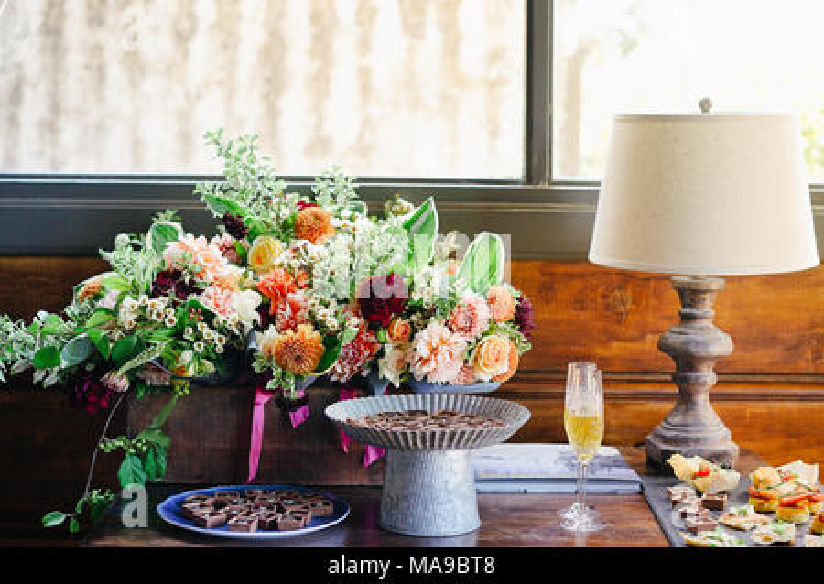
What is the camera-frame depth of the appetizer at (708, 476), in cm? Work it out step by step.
Edges: (666, 461), (736, 487)
Actual size across the line of sight ≈ 12.5 cm
Size in the image = √((736 - 666)² + (487 - 461)²) = 75 px
Focal length ≈ 1030 px
Distance = focal length · actual size / size in the image = 1030 · 12.5 / 75 = 171.7 cm
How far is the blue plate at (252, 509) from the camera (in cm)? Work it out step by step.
Edges: (156, 511), (349, 511)
Actual size across the line of sight ≈ 28.9 cm
Size in the image = 349 - 156 = 193 px
Distance = focal length · actual size / size in the image = 1030 · 28.9 / 193 = 154.2 cm
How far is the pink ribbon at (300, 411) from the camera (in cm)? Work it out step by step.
Edges: (304, 390), (294, 428)
Actual size across the line of sight ≈ 6.4 cm
Size in the image = √((304 - 294)² + (428 - 390)²) = 39 px
Distance = focal length · actual size / size in the image = 1030 · 6.4 / 39 = 169.0 cm
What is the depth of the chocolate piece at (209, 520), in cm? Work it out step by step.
Edges: (196, 520), (227, 519)
Actual size across the line of sight ≈ 4.6 cm
Size in the image = √((227 - 196)² + (520 - 519)²) = 31 px
Distance = focal length · actual size / size in the image = 1030 · 4.6 / 31 = 152.8 cm
